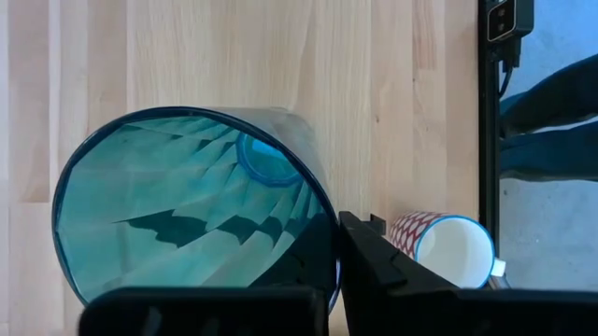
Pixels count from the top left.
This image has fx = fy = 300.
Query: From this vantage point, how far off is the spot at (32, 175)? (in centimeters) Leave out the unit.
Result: 37.4
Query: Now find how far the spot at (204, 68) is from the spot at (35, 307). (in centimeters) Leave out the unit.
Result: 36.8
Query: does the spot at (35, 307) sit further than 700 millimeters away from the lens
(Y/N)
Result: N
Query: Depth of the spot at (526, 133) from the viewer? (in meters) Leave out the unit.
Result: 1.035
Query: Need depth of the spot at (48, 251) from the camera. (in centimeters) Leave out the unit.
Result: 37.5
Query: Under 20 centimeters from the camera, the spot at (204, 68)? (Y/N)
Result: N
